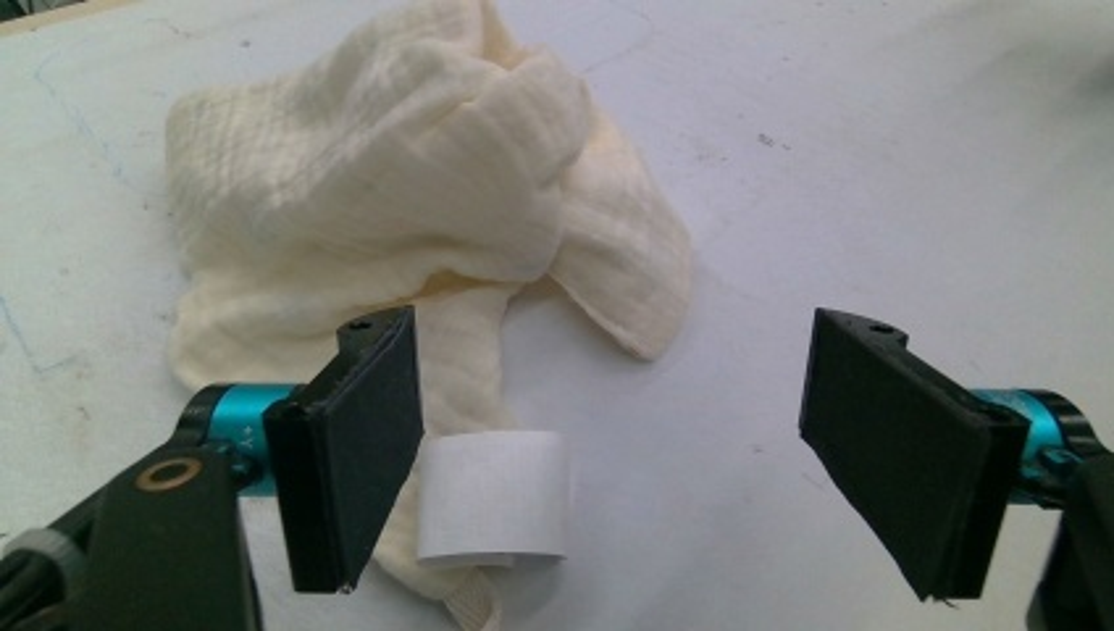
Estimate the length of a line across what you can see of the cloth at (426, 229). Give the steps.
Physical span ≈ 16.4 cm
Endpoints: (171, 336), (630, 145)
Span in pixels = √((630 - 171)² + (336 - 145)²) = 497 px
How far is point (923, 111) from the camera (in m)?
0.283
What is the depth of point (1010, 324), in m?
0.199
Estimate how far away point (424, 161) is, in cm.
14.7
